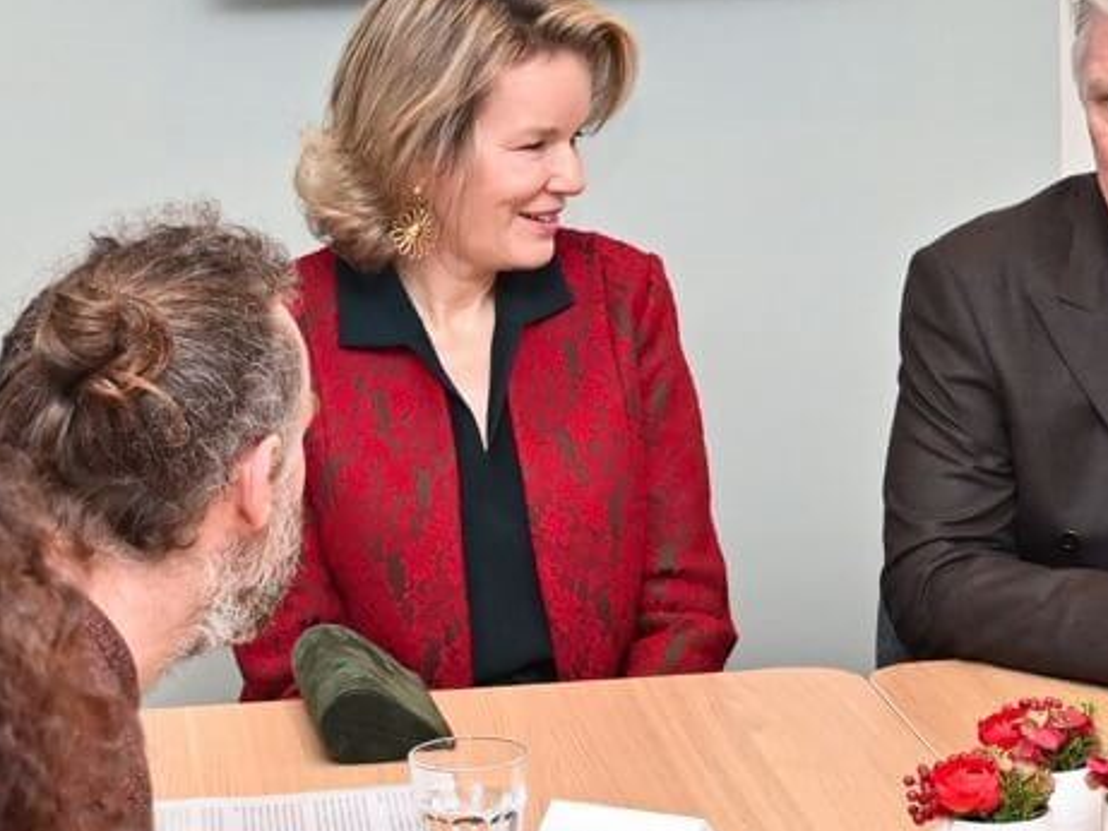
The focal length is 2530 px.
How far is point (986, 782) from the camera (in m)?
2.047
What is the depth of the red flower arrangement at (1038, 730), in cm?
214.8
